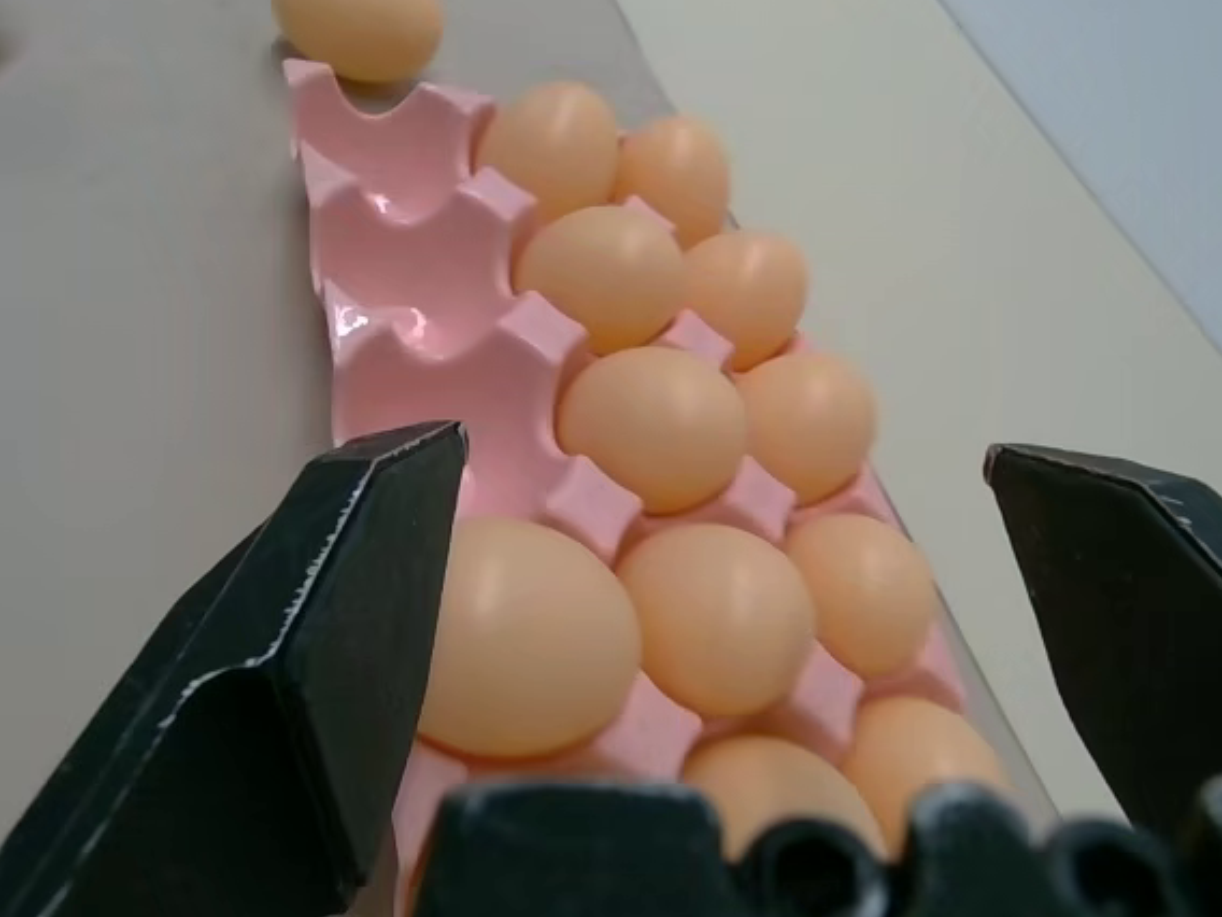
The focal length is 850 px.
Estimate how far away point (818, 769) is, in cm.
15.8
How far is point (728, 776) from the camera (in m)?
0.156
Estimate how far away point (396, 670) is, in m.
0.076
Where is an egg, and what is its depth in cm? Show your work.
Location: (523, 638)
Edge pixels: (518, 757), (559, 533)
Apparent span = sqrt((559 - 518)^2 + (757 - 533)^2) = 228 px
Physical span ≈ 3.7 cm
Distance = focal length * physical span / apparent span = 850 * 3.7 / 228 = 13.8 cm
